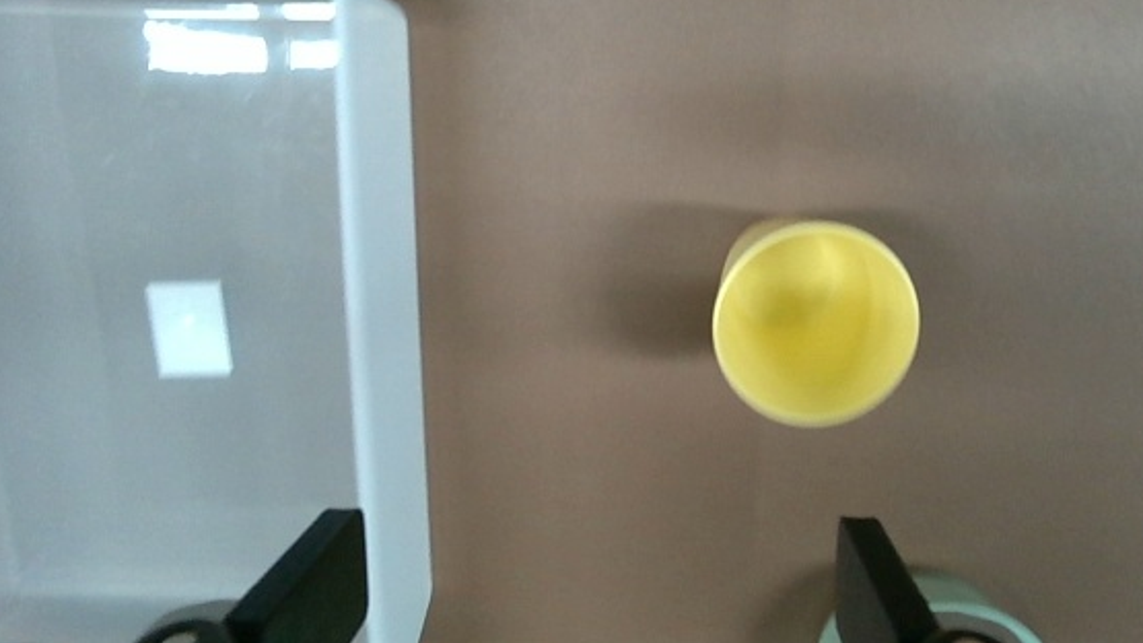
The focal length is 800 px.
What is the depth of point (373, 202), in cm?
29.4
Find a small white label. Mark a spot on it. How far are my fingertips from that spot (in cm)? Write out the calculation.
Where the fingertips would meet: pixel (603, 560), depth ≈ 16.4 cm
Small white label: pixel (186, 310), depth ≈ 37.8 cm
Forward = object depth − fingertip depth = 37.8 − 16.4 = 21.4 cm
Right of the fingertips ≈ -21.3 cm
Down from the fingertips ≈ -3.7 cm
Distance = √(forward² + right² + down²) = √(21.4² + (-21.3)² + (-3.7)²) = 30.4 cm
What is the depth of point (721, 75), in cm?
35.5
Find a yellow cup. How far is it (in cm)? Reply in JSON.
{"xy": [818, 316], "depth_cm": 37.6}
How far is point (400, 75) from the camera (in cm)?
33.9
